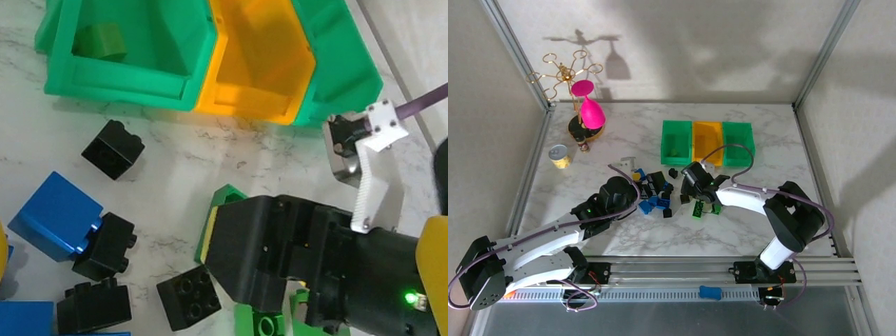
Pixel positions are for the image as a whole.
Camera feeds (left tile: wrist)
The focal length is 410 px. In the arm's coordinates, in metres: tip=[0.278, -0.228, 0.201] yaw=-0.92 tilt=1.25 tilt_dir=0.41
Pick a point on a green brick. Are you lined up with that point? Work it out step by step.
Green brick: pixel (100, 42)
Where the gripper would land if it went straight down: (20, 329)
Offset right in the picture ≈ 0.005 m
Offset up in the picture ≈ 0.203 m
Picture right, in the arm's axes = (cos(yaw), sin(yaw)) = (cos(-0.92), sin(-0.92)) = (0.606, -0.796)
Picture up, in the arm's axes = (-sin(yaw), cos(yaw)) = (0.796, 0.606)
Move = offset right · picture right + offset up · picture up = 0.005 · (0.606, -0.796) + 0.203 · (0.796, 0.606) = (0.165, 0.119) m
Target = tip + move = (0.278, -0.228) + (0.165, 0.119) = (0.443, -0.109) m
Length of the move = √(0.165² + 0.119²) = 0.203 m
Lined up (within 0.02 m)? 0.203 ≥ 0.02, so no
